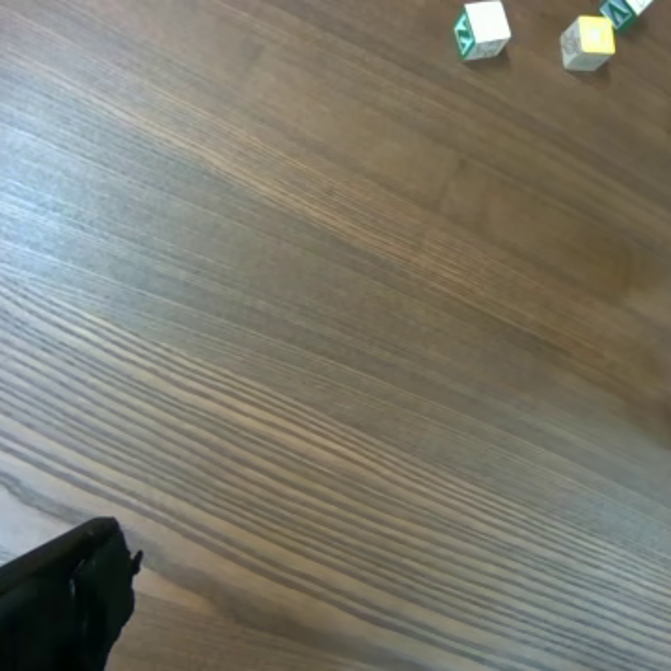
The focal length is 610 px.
how much left or right till im lined up with the pale cube located at <481, 28>
Options: left 42mm | right 42mm
=> right 42mm
How much distance separates the camera from the pale cube located at <481, 28>?
Options: 279mm | 453mm | 171mm
=> 453mm
